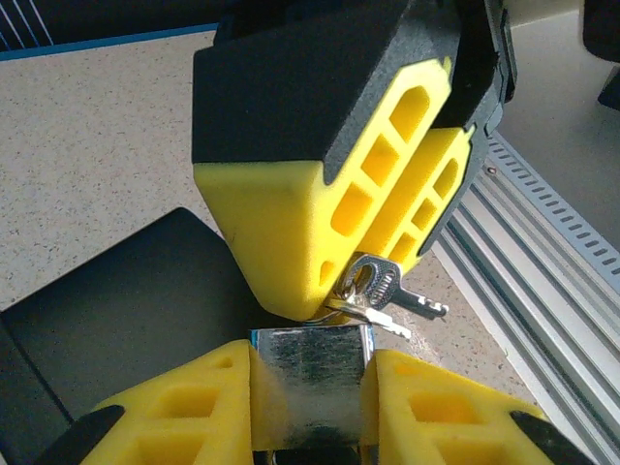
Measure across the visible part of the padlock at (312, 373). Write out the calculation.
True size ≈ 2.5 cm
Opposite edges: (311, 326), (315, 446)
Size in pixels = √((315 − 311)² + (446 − 326)²) = 120 px
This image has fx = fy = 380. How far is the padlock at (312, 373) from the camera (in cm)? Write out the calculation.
Depth = focal length × true size ÷ size in pixels = 380 × 2.5 ÷ 120 = 7.9 cm
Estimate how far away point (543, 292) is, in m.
0.337
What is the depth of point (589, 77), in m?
0.550
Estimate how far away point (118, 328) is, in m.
0.117
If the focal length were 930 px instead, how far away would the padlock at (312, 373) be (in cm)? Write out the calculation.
Depth = focal length × true size ÷ size in pixels = 930 × 2.5 ÷ 120 = 19.4 cm
